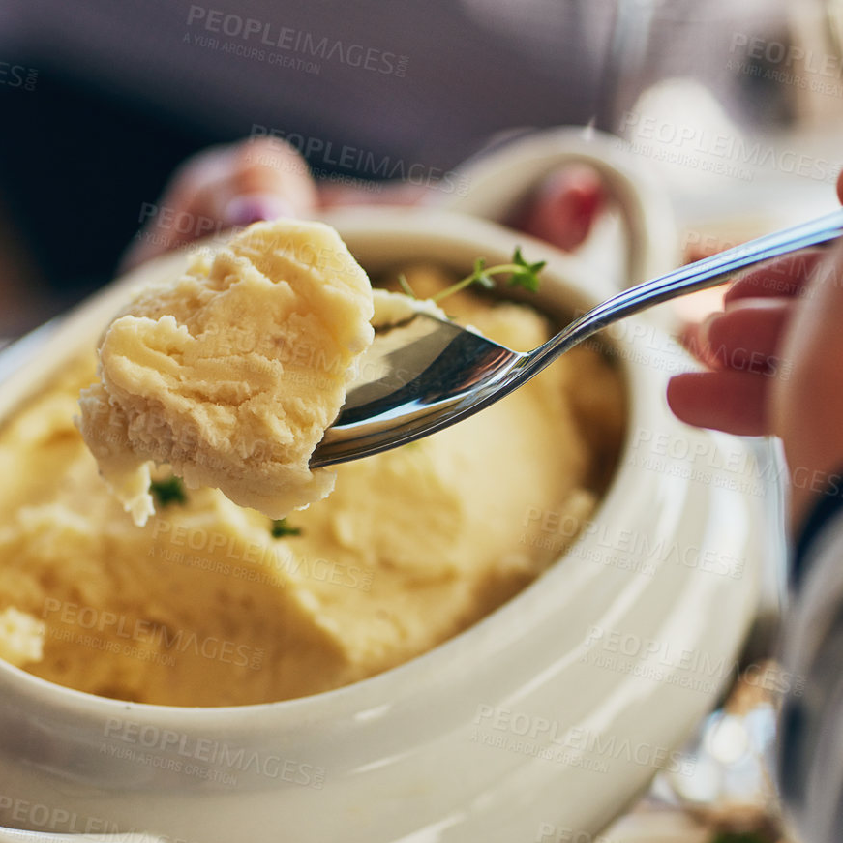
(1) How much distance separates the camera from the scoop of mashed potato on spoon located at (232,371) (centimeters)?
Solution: around 30.3 cm
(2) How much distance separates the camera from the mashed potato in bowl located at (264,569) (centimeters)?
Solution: around 34.1 cm
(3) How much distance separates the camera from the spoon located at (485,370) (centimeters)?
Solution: around 32.5 cm
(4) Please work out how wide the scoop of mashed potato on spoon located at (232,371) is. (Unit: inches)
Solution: around 2.0 in
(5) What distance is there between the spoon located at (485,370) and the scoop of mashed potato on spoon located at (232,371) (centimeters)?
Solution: around 5.1 cm
